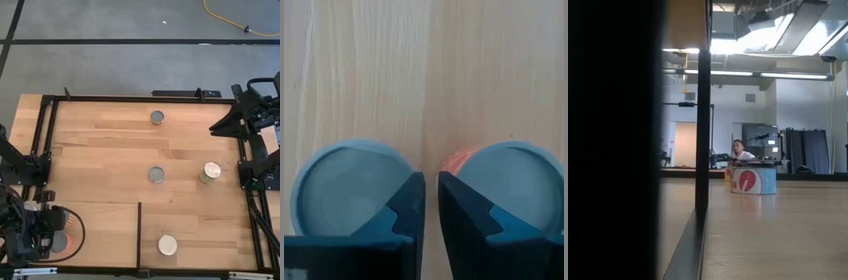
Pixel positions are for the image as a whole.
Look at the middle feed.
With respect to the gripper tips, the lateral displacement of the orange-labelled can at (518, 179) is 1.9 inches right.
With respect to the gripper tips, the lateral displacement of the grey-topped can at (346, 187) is 1.6 inches left.
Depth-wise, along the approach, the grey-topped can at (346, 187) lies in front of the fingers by 0.9 inches.
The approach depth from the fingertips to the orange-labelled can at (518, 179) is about 0.9 inches.
